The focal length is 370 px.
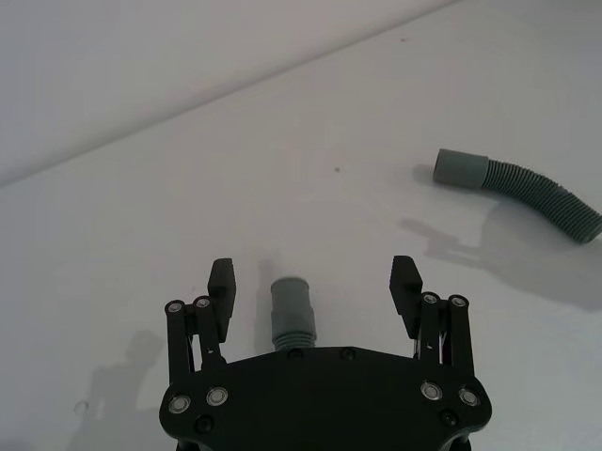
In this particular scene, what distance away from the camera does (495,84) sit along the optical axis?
453 millimetres

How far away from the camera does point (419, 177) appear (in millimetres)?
324

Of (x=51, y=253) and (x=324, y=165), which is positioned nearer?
(x=51, y=253)

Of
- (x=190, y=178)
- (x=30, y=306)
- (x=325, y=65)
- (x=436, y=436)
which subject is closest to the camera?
(x=436, y=436)

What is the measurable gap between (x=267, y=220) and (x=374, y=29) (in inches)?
14.60

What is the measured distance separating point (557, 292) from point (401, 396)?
0.23 metres

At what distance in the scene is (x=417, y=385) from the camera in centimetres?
9.5

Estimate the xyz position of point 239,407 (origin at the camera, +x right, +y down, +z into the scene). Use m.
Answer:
(-0.015, 0.045, 0.091)

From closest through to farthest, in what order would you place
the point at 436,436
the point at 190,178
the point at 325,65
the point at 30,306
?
the point at 436,436
the point at 30,306
the point at 190,178
the point at 325,65

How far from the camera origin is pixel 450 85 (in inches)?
17.16

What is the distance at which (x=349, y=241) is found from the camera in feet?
0.88

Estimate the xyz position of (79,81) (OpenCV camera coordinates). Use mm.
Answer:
(-167, -111, 278)

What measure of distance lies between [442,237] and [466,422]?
0.695 feet

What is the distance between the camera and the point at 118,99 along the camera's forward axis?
1.013ft

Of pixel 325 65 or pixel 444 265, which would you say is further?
pixel 325 65

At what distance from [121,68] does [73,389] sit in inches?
9.41

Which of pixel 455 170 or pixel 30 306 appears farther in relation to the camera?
pixel 455 170

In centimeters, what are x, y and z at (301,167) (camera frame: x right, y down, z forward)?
(0.1, -5.0, 31.1)

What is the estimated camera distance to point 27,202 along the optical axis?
25.4 cm

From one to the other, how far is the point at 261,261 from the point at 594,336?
0.738 feet

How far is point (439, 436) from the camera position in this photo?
8.2 centimetres

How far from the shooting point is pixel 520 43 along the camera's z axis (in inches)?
21.07

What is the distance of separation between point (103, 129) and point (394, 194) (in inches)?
9.91
